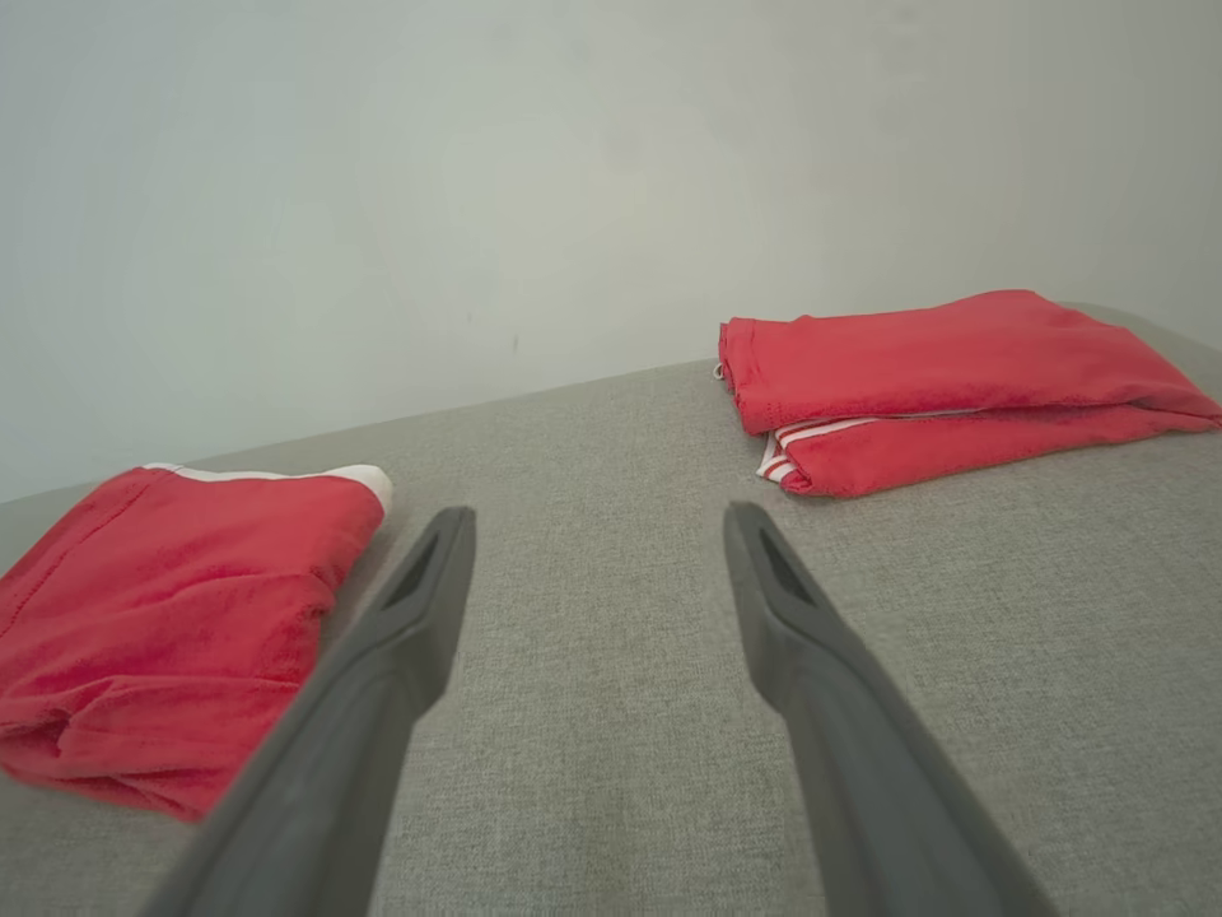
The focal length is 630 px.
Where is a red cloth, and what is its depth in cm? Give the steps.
Position in the image: (1036, 380)
Opposite edges: (738, 413), (1174, 367)
Size in the image = sqrt((1174 - 738)^2 + (413 - 367)^2) = 438 px
True size ≈ 21.4 cm
Distance = focal length * true size / size in the image = 630 * 21.4 / 438 = 30.8 cm
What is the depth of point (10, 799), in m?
0.22
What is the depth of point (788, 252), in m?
0.59
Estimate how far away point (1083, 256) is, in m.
0.59
